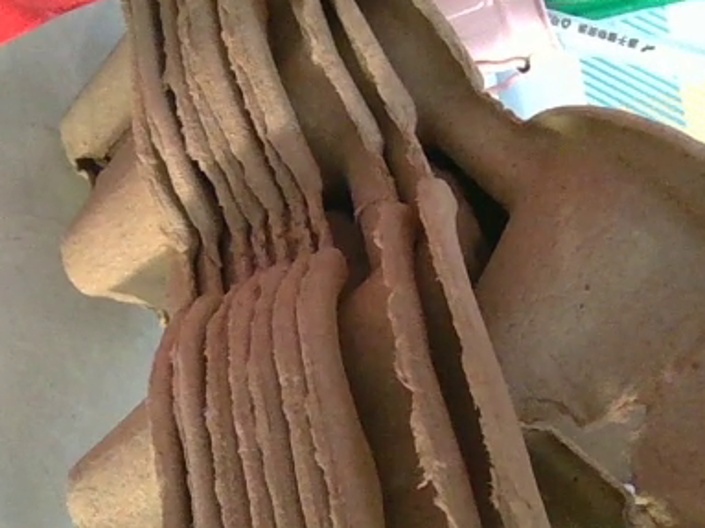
Prompt: For this photo, is the spot at column 508, row 65 or the spot at column 30, row 120 closer to the camera?
Response: The spot at column 30, row 120 is nearer the lens.

Prompt: What distance is the spot at column 76, row 341 from the camera at?
Response: 0.201 metres.

Prompt: Let me know the depth of the spot at column 413, row 516.
Response: The depth is 0.092 metres.

